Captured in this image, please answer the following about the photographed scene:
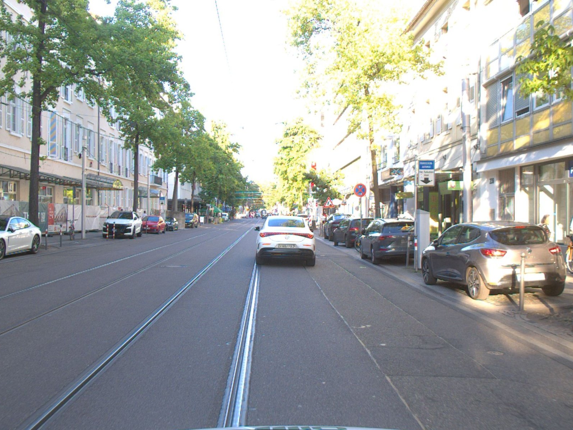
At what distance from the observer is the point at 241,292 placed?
11296mm

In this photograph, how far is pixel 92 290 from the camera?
11.7m

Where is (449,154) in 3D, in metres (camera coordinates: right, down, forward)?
(7.77, -2.71, 27.69)

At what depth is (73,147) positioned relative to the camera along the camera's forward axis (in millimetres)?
42243

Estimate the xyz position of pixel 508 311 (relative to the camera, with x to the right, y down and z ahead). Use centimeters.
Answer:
(363, 151, 958)

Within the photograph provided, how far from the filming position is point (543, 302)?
34.3 feet

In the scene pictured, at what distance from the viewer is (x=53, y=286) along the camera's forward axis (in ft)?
40.4

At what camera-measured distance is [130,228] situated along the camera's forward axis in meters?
37.1

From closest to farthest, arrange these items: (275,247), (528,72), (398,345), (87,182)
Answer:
1. (398,345)
2. (528,72)
3. (275,247)
4. (87,182)

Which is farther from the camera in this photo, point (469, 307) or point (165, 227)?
point (165, 227)

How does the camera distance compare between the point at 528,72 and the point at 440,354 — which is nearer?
the point at 440,354

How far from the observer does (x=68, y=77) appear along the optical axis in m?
24.2

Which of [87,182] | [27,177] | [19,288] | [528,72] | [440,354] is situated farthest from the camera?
[87,182]

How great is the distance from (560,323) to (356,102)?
16712 mm

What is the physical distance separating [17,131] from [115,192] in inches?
832

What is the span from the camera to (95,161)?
156 feet

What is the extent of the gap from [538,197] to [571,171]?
329 centimetres

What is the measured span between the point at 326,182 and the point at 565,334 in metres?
36.1

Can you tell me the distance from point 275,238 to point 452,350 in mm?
9967

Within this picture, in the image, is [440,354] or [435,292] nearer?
[440,354]

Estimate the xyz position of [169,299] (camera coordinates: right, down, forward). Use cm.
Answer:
(-212, 147, 1048)

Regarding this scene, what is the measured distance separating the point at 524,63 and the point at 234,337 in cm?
609

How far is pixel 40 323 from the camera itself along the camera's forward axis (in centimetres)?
817
